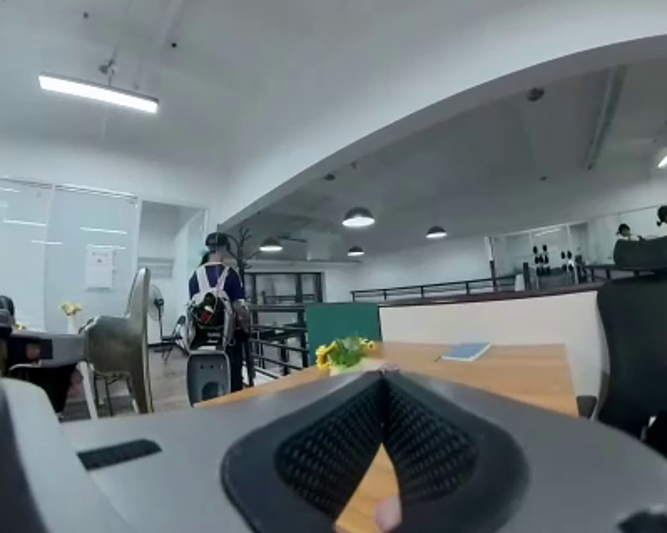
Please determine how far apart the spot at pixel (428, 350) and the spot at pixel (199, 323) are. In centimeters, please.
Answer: 159.0
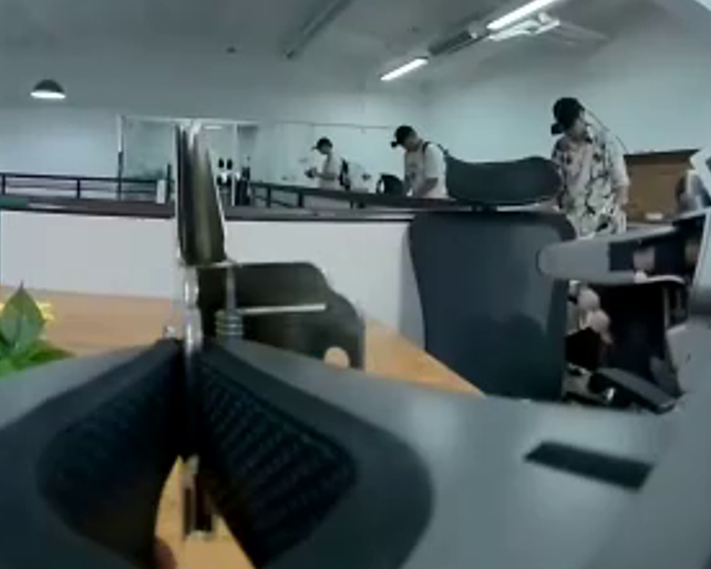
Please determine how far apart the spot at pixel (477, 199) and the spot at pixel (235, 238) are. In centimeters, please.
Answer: 66.4
